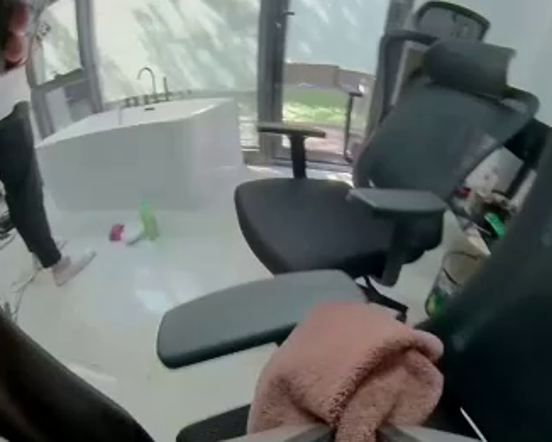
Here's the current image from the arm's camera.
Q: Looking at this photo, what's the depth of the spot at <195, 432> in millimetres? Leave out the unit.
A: 316
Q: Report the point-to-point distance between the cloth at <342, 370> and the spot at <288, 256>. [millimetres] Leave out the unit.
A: 502
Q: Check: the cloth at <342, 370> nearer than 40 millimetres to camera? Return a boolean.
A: False
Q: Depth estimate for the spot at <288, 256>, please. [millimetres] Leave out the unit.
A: 587
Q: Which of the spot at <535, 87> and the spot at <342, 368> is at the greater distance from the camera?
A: spot at <535, 87>
